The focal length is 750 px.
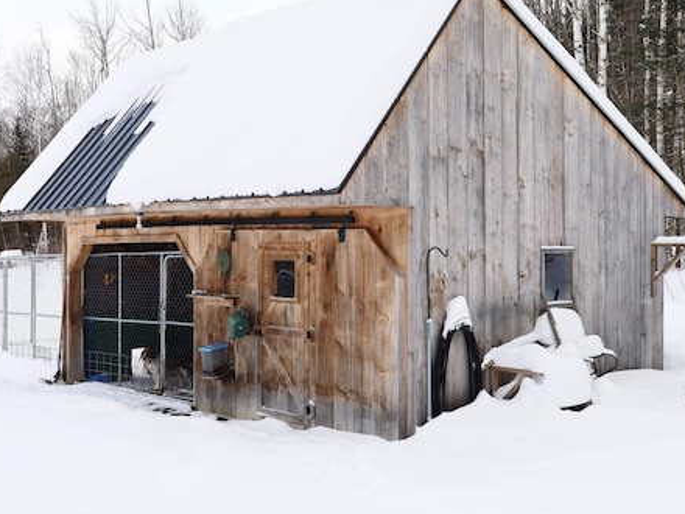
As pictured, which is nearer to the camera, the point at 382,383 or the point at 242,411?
the point at 382,383

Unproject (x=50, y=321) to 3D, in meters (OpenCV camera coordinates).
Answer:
(-8.40, 1.86, 21.74)

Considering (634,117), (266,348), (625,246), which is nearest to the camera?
(266,348)

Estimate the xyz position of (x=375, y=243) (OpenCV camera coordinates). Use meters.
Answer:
(0.35, -0.14, 7.81)

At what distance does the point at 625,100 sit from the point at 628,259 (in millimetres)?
14306

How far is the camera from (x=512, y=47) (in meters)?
8.98

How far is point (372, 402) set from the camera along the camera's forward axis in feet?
25.6

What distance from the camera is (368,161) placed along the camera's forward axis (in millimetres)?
7260

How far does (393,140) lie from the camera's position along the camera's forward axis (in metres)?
7.56

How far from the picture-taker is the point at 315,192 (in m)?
7.04

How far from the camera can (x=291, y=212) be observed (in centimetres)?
846

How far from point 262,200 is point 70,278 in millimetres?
5769

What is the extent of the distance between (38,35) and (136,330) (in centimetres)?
3417

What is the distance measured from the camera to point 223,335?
9343mm

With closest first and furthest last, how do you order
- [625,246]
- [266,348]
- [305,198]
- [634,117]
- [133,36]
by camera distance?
[305,198] → [266,348] → [625,246] → [634,117] → [133,36]

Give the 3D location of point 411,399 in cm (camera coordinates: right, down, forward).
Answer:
(71, 145, 766)

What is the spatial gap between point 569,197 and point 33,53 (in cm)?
4074

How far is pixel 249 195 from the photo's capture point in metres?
7.70

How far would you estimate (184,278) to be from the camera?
13.2 metres

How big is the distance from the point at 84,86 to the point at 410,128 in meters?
35.5

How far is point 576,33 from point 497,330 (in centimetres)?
1087

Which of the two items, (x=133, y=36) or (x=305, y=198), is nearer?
(x=305, y=198)
